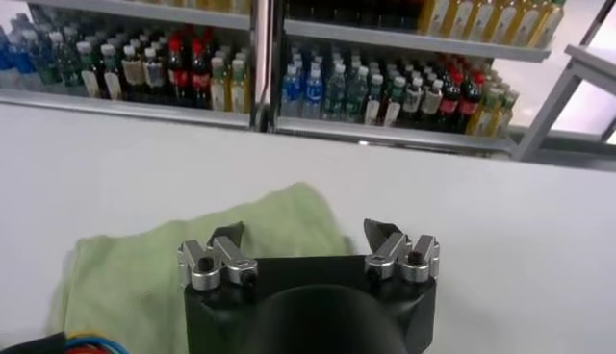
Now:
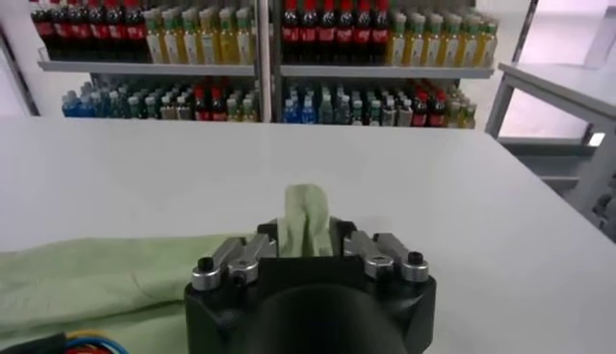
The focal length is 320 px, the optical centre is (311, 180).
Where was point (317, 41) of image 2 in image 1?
out of view
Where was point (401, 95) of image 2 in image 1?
[429, 72]
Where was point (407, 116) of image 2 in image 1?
[435, 100]
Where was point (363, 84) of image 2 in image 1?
[382, 51]
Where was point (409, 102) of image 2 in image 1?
[440, 83]
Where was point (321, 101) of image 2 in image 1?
[333, 72]
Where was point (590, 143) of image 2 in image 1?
[608, 141]
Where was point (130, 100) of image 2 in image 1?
[80, 46]
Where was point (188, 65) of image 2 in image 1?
[160, 6]
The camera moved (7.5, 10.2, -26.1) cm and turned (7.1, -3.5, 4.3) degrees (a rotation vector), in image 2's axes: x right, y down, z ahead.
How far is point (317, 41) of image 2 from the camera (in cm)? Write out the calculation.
Match in image 1: out of view, so can't triangulate
Depth: about 129.8 cm
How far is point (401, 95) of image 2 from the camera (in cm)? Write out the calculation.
Match in image 1: (429, 72)
Lens distortion: small
With the camera's turn undone = (429, 72) rotated by (-7.1, 3.5, -4.3) degrees = (440, 104)
Disparity in x = 440 - 401 = 39 px
Pixels from centre = 440 - 311 = 129 px
Depth = (focal length * move right - pixels from centre * move ahead) / disparity = (320 * 7.5 - 129 * (-26.1)) / 39 = (2400 - (-3366.9)) / 39 = 5766.9 / 39 = 147.9 cm
